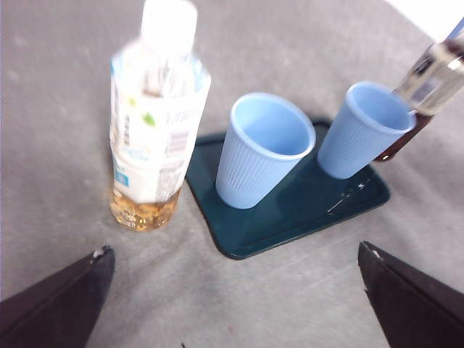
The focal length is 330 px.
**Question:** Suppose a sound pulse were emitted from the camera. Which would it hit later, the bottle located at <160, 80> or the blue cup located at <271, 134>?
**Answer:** The blue cup.

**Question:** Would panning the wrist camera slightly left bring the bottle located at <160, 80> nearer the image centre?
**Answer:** Yes.

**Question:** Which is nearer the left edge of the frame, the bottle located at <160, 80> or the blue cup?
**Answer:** The bottle.

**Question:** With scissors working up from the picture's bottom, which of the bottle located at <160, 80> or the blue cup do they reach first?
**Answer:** The blue cup.

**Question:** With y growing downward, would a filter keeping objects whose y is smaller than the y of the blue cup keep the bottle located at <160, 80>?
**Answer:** Yes.

